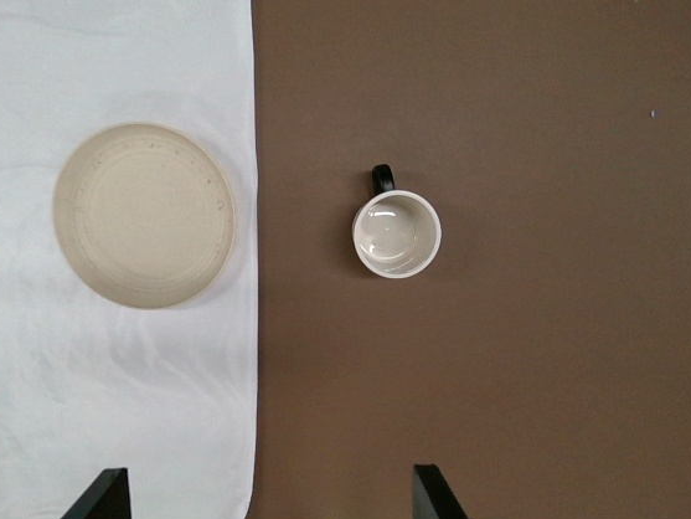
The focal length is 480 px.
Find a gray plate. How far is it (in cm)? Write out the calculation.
Position in the image: (145, 215)
Edge pixels: (143, 124), (143, 308)
Size in the image = 308 - 124 = 184 px
Physical size ≈ 22.4 cm
Distance = focal length * physical size / size in the image = 480 * 22.4 / 184 = 58.4 cm
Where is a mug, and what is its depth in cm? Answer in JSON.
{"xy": [398, 235], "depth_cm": 60.0}
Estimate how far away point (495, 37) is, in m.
0.556
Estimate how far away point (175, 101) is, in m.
0.577
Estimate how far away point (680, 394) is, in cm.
63.4
